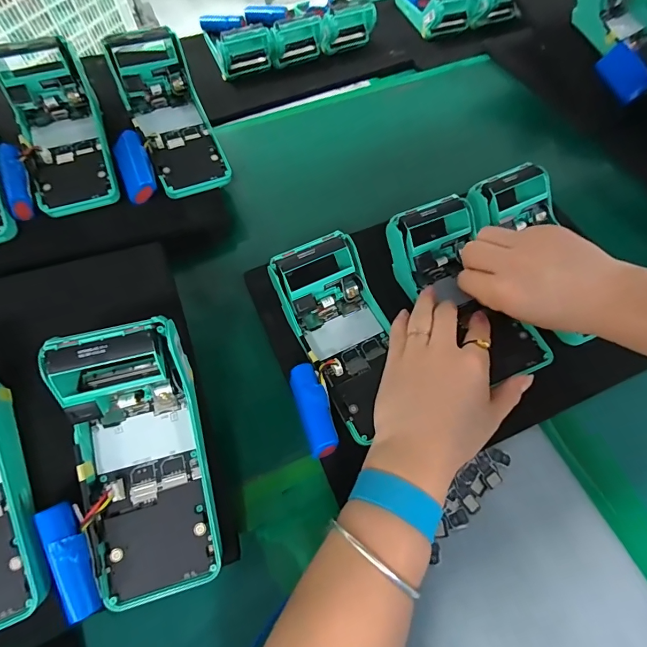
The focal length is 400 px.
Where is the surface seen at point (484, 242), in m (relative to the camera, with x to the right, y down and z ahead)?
(0.129, -0.065, 0.321)

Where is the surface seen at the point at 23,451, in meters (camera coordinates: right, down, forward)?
(-0.204, 0.087, 0.271)

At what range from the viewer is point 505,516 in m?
0.304

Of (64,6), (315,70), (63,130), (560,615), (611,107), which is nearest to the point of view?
(560,615)

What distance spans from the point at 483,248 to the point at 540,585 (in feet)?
0.820

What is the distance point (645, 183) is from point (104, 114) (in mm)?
626

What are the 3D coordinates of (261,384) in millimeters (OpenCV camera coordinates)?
(-57, 56, 364)

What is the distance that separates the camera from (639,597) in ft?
0.905

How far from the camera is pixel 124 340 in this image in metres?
0.239

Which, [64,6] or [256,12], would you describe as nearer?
[256,12]

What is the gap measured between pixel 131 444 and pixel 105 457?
1.9 centimetres

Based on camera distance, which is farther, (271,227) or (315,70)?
(315,70)

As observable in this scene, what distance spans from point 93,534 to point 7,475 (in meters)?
0.067

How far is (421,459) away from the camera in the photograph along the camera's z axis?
0.866 feet

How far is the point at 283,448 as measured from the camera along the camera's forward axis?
1.159ft

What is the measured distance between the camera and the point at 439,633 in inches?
10.59

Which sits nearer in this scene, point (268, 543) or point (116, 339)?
point (116, 339)

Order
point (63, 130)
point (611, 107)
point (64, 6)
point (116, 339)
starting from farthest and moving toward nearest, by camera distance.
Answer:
1. point (64, 6)
2. point (611, 107)
3. point (63, 130)
4. point (116, 339)

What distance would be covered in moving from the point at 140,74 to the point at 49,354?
1.075 feet

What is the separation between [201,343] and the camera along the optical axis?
345 millimetres

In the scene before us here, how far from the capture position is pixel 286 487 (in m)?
0.311

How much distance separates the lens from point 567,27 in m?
0.526

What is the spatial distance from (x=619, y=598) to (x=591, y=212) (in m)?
0.360
